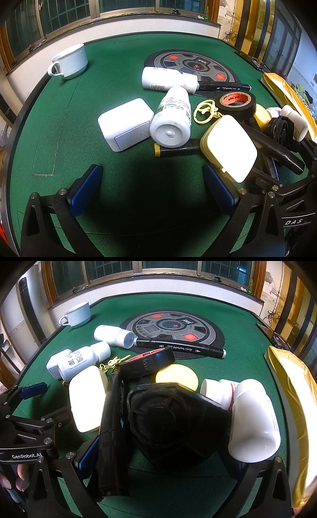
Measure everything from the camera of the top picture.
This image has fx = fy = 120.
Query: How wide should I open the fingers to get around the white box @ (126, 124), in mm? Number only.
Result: 47
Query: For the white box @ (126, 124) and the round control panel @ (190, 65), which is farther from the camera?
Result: round control panel
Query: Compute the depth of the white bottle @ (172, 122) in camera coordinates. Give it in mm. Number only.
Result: 90
